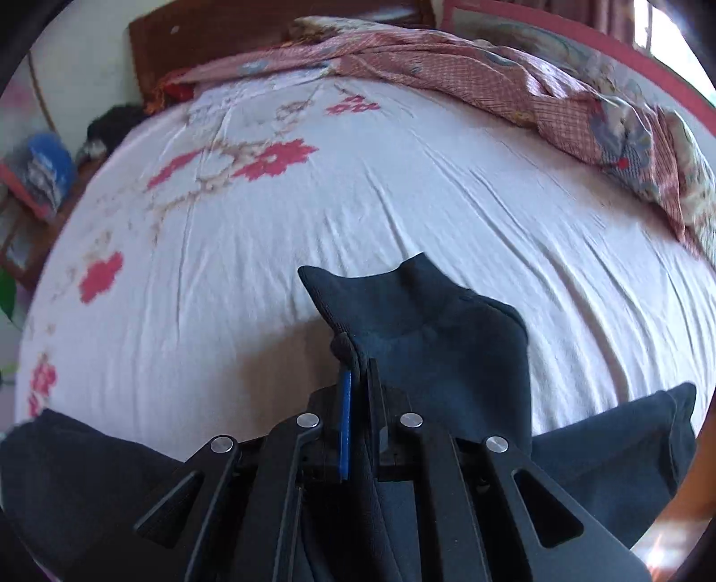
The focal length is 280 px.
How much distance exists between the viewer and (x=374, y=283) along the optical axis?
0.204 m

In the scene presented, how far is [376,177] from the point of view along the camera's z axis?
28.5 cm

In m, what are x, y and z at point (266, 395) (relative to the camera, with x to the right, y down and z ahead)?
(-0.061, 0.063, 0.169)

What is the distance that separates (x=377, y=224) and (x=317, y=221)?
0.056 meters

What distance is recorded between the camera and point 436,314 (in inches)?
6.90

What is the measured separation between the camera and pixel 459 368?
0.487ft

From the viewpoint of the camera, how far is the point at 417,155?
1.014 feet

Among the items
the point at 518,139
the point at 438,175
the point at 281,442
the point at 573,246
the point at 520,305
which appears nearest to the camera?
the point at 281,442

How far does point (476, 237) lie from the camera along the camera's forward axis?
23.2 cm

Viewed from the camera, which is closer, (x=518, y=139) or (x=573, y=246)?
(x=573, y=246)

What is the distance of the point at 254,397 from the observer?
0.168m

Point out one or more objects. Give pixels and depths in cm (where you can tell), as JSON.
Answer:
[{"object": "headboard", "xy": [151, 58]}, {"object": "quilt", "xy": [514, 85]}, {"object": "pants", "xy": [429, 340], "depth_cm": 16.4}, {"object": "sheet", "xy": [313, 215], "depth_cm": 25.6}]

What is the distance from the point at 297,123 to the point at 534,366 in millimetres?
478

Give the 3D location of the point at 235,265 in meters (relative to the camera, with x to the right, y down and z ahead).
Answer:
(-0.110, -0.031, 0.230)

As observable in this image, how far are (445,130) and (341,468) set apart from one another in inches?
17.34

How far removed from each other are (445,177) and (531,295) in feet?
0.541

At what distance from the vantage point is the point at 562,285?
0.198m

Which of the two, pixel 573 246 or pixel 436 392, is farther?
pixel 573 246
